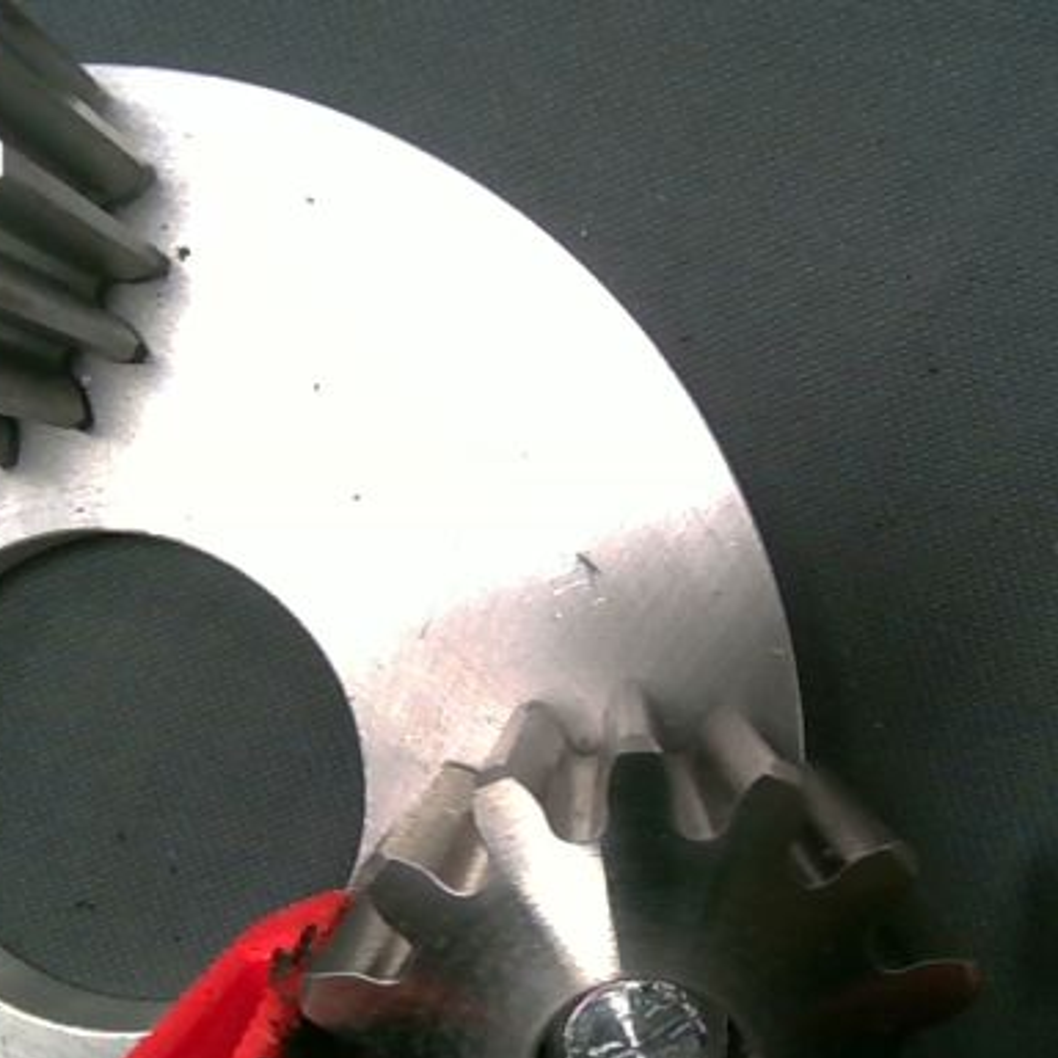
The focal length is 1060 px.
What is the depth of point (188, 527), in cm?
9.9
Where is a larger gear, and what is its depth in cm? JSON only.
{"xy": [624, 910], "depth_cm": 7.4}
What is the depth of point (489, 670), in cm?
10.1
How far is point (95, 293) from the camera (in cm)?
9.3
